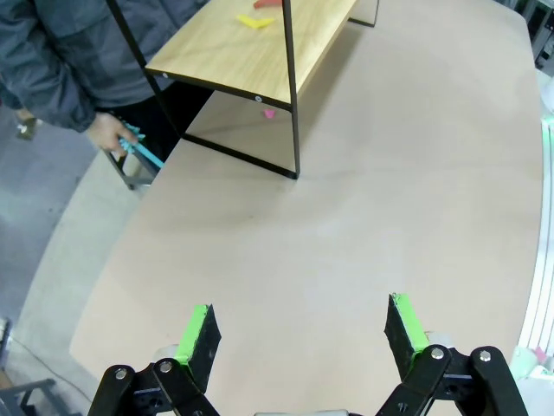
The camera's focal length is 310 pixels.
**Question:** Could you figure out which of the point at (x=533, y=231) and the shelf near (x=234, y=53) is farther away? Format: JSON
**Answer:** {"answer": "point at (x=533, y=231)"}

**Question:** How far away from the viewer does the point at (x=490, y=271) sit in centimetres? Format: JSON
**Answer:** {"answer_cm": 37.0}

**Question:** which one is more distant the point at (x=232, y=358) or the point at (x=312, y=100)
Format: JSON
**Answer:** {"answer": "point at (x=312, y=100)"}

**Question:** What's the distance to the point at (x=476, y=342) from the camera position in centimetres? Format: JSON
**Answer:** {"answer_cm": 33.9}

